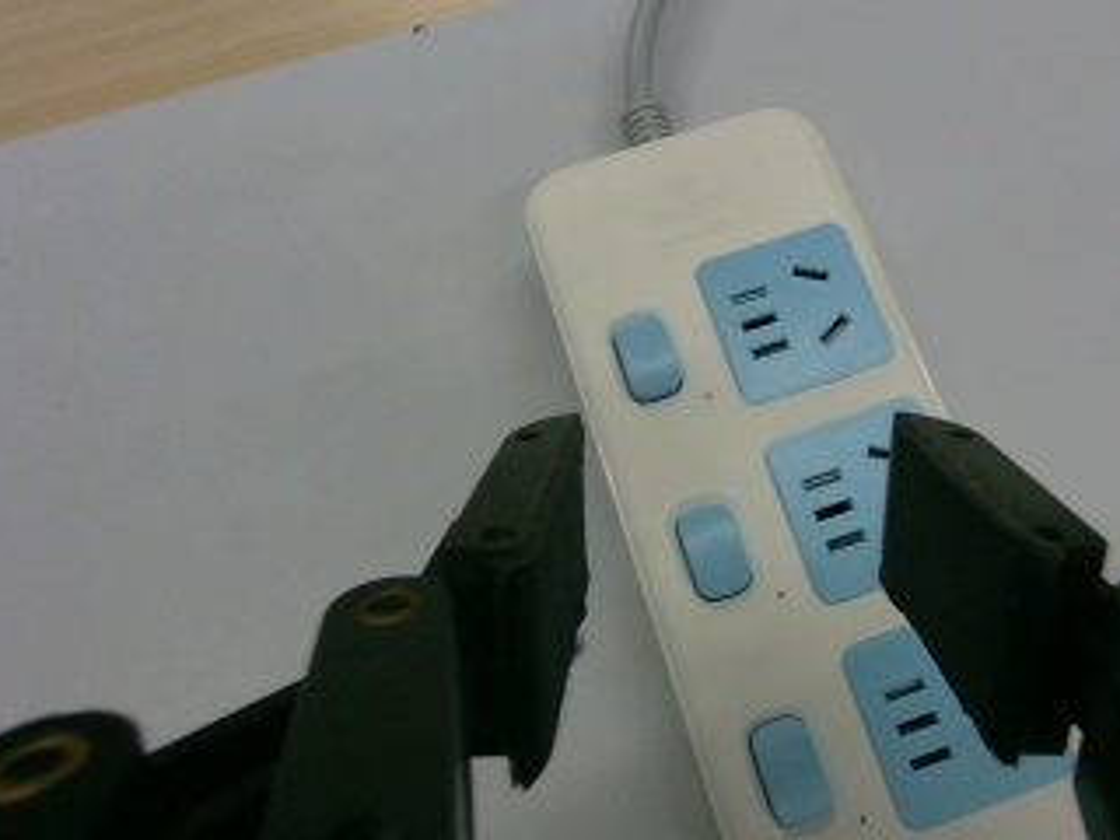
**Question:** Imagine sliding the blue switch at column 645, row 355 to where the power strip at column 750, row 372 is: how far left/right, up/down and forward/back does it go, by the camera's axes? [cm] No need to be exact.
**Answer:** 2 centimeters to the right, 0 centimeters down, 0 centimeters forward.

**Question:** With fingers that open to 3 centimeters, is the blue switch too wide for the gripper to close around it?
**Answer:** No.

